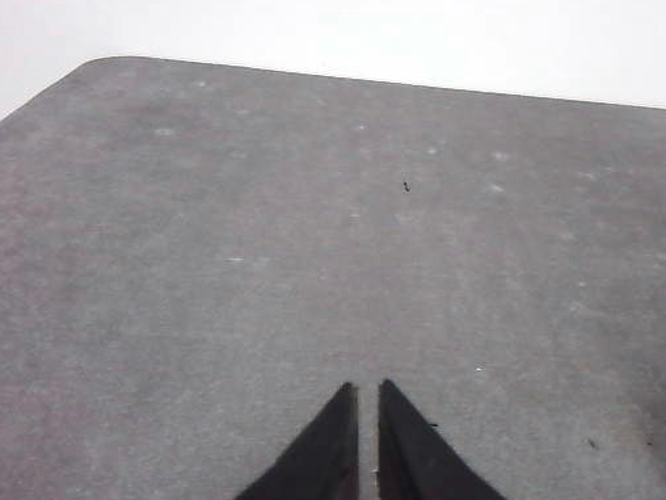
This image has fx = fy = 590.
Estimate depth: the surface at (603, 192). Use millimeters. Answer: The depth is 501 millimeters.
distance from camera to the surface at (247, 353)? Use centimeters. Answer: 30.2 centimeters, roughly.
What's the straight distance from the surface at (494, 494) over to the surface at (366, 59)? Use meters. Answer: My estimate is 0.666 meters.
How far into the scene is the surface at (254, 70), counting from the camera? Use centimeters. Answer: I'd say 71.8 centimeters.
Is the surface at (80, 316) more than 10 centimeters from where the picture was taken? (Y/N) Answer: Y
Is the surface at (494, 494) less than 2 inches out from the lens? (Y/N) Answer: N
